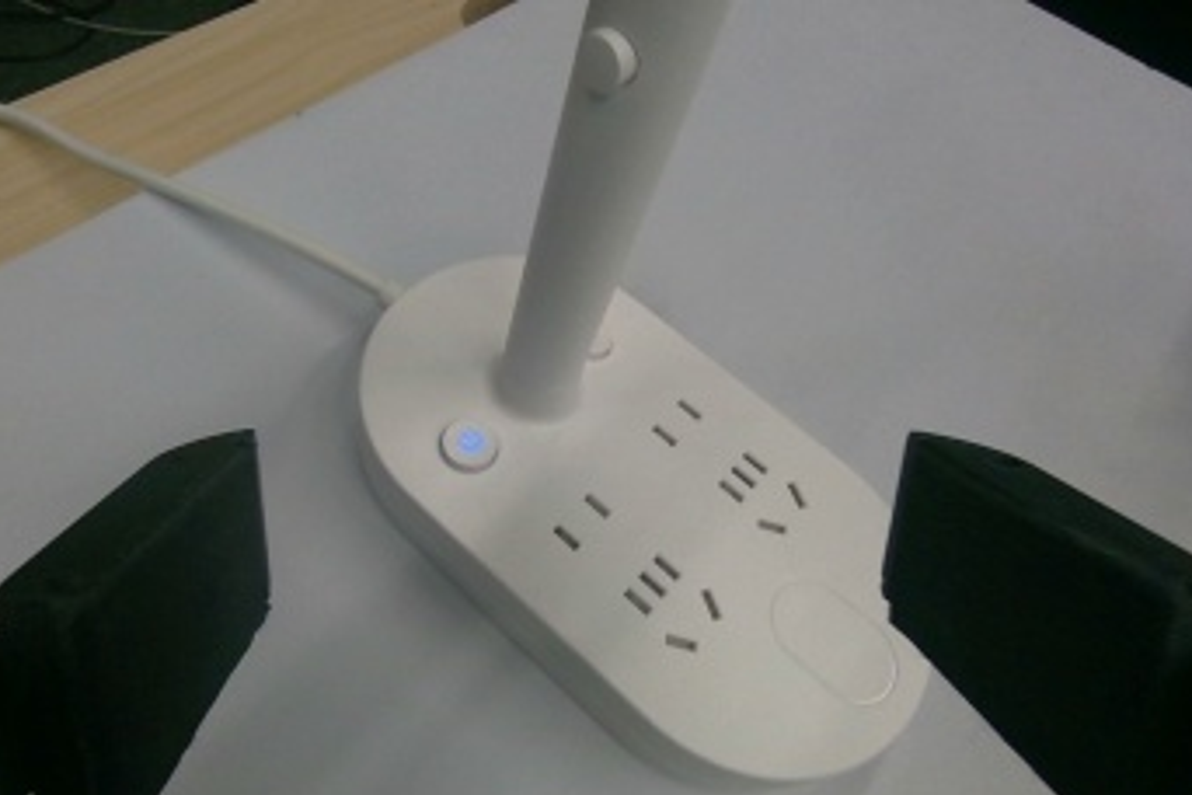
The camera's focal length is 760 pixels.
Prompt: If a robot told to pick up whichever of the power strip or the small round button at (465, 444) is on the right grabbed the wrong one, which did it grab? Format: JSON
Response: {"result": "the small round button"}

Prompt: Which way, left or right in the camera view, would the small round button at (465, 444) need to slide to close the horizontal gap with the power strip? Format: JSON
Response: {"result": "right"}

